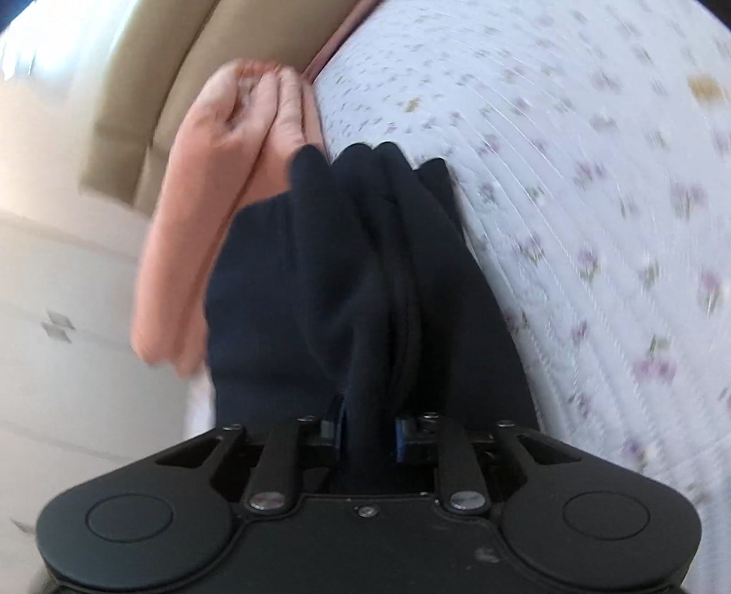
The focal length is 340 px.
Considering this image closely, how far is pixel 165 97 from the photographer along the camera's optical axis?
23.60 inches

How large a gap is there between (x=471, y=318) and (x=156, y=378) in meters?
1.490

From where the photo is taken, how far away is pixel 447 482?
0.062 metres

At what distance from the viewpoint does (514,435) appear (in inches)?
3.13

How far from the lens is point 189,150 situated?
298 mm

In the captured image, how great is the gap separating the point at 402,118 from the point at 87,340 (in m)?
1.511

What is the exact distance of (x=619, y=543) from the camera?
37 mm

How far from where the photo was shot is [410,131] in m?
0.233

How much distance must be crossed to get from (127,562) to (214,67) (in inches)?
34.03

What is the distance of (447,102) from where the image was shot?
20.1cm

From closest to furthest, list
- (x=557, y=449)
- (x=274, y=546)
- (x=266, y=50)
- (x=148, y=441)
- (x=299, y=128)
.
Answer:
1. (x=274, y=546)
2. (x=557, y=449)
3. (x=299, y=128)
4. (x=266, y=50)
5. (x=148, y=441)

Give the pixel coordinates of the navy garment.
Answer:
(329, 283)

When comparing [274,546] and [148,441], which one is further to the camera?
[148,441]

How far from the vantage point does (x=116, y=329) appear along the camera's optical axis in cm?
120.4

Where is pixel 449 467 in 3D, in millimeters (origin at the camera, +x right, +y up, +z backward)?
(17, -32, -68)

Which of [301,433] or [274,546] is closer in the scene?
[274,546]

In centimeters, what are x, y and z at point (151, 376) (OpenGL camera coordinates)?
(-93.4, -23.7, -122.8)

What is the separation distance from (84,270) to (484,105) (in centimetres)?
174.0
